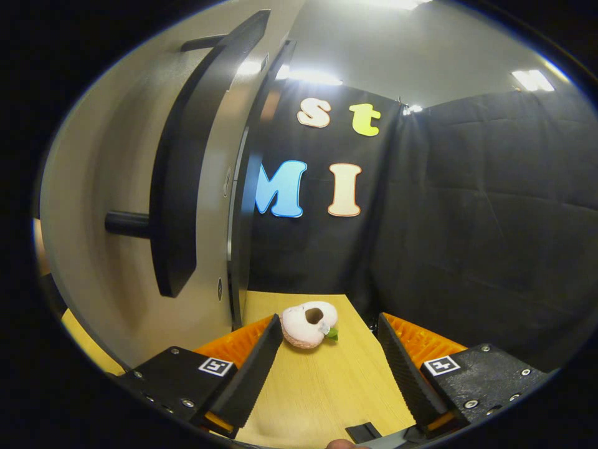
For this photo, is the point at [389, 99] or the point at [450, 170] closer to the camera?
the point at [450, 170]
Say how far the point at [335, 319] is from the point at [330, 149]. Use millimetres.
851 mm
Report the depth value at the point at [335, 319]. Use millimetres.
526 mm
